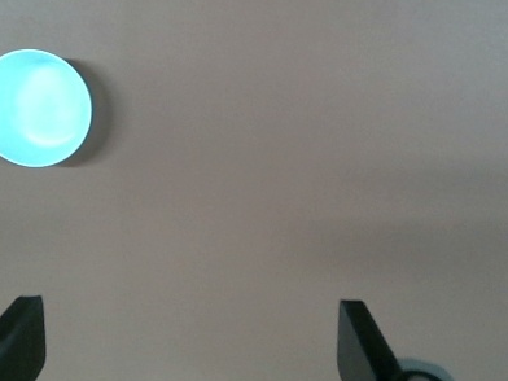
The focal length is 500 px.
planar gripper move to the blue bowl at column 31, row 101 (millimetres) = left by 199; up by 45
